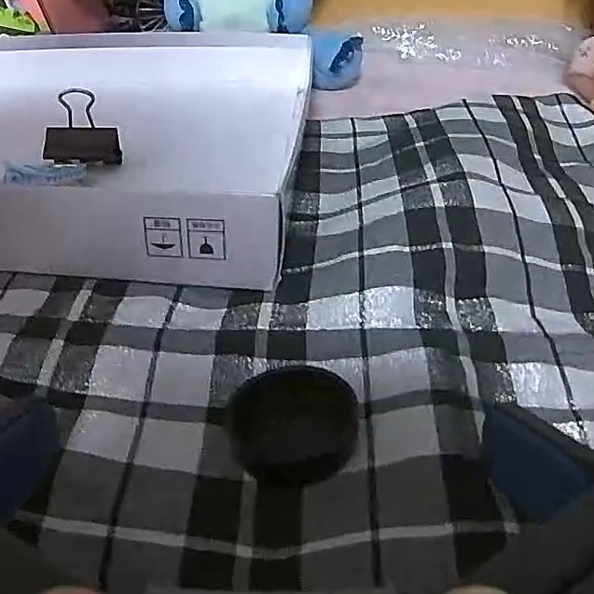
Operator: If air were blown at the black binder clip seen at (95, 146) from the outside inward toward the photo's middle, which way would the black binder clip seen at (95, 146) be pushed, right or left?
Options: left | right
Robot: right
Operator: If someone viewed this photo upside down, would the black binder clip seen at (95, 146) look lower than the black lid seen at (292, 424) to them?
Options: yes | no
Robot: yes
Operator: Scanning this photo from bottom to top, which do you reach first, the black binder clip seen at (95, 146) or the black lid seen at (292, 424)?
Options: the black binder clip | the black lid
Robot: the black lid
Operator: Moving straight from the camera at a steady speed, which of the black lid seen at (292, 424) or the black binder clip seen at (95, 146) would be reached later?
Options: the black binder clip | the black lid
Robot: the black binder clip
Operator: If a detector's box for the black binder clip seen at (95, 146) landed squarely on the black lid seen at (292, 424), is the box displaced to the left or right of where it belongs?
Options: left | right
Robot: right
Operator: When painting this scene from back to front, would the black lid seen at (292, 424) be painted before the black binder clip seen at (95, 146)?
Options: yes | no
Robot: no
